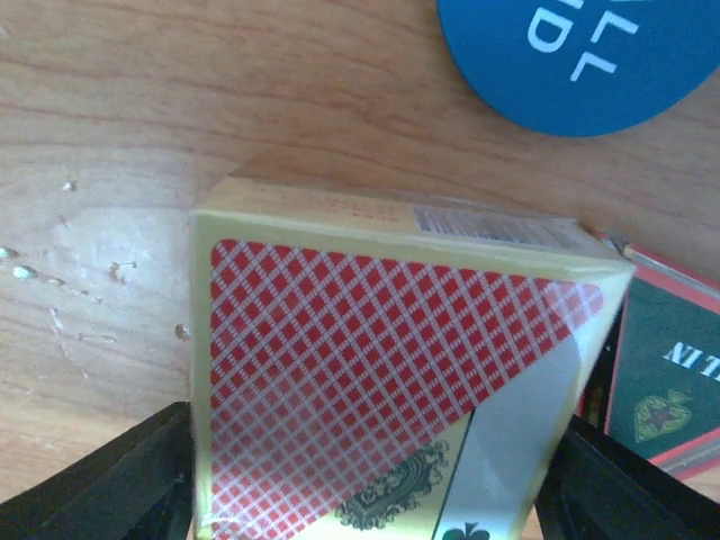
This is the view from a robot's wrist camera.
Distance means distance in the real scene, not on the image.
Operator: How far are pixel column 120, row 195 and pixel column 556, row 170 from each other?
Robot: approximately 7.7 cm
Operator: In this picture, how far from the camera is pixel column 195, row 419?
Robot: approximately 7.2 cm
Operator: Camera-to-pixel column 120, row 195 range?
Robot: approximately 7.8 cm
